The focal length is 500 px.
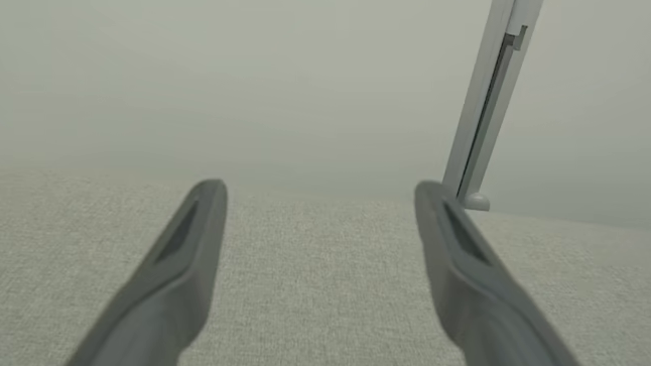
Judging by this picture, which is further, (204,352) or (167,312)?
(204,352)

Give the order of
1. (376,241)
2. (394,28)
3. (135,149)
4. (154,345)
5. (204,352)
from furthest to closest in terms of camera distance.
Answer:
(135,149) > (394,28) > (376,241) > (204,352) > (154,345)

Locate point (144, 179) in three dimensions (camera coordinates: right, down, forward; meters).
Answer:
(-0.162, -0.004, 0.446)

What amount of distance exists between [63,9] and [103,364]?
727 mm

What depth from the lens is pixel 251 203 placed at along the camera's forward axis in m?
0.425

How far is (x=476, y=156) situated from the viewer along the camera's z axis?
770 millimetres

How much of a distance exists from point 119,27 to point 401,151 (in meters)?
0.441

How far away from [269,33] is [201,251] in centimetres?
63.0

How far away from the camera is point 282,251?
363 mm

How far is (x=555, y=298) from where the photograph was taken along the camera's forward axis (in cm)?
34.9

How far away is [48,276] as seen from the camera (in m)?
0.311

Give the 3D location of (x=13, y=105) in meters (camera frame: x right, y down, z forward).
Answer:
(-0.461, -0.116, 0.725)

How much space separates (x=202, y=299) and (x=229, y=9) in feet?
2.095

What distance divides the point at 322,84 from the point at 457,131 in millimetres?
216

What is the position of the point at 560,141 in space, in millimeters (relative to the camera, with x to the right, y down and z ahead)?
(364, -65, 753)

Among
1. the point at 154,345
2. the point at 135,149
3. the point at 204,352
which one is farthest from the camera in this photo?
the point at 135,149

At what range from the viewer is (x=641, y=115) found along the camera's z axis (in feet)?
2.399

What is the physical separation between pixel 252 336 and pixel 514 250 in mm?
236

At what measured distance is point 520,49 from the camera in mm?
686

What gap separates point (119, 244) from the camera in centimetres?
34.9

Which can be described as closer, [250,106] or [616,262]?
[616,262]

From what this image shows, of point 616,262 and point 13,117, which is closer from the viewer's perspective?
point 616,262

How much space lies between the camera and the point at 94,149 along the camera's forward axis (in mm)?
757
